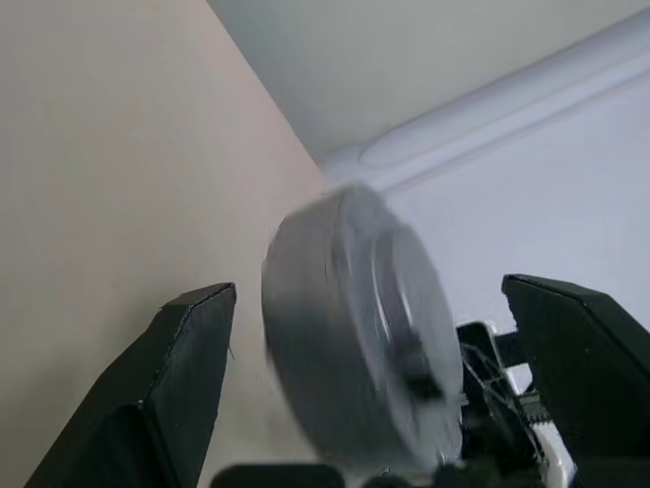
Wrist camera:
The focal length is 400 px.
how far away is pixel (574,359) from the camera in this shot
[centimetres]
~7.6 cm
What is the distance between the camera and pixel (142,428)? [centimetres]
~6.0 cm
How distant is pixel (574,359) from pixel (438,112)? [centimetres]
~99.9 cm
